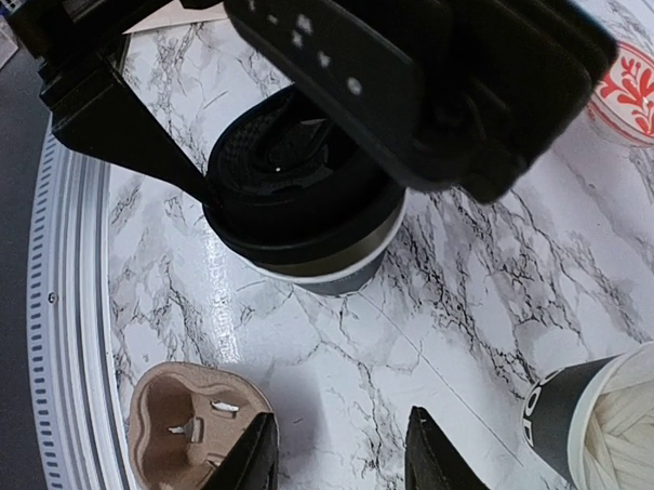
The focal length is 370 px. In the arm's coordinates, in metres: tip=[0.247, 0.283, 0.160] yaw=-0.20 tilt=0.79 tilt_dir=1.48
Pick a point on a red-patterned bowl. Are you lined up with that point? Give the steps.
Red-patterned bowl: at (638, 108)
Going straight down, the gripper lands at: (363, 392)
Gap right in the image ≈ 0.269 m
Gap up in the image ≈ 0.215 m
Image right, in the arm's axes = (cos(yaw), sin(yaw)) = (cos(-0.20), sin(-0.20)) = (0.980, -0.199)
Image up, in the arm's axes = (-sin(yaw), cos(yaw)) = (0.199, 0.980)
Move = gap right × image right + gap up × image up = 0.269 × (0.980, -0.199) + 0.215 × (0.199, 0.980) = (0.306, 0.157) m
New position = tip + move = (0.247, 0.283) + (0.306, 0.157) = (0.553, 0.440) m
Distance to move = √(0.306² + 0.157²) = 0.344 m
Lined up (within 0.02 m)? 0.344 ≥ 0.02, so no
